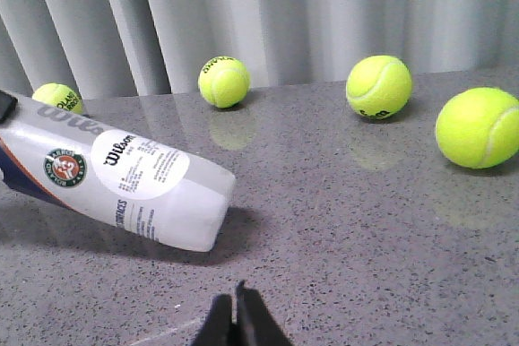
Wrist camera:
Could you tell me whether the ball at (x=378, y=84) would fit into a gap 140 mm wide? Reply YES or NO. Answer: YES
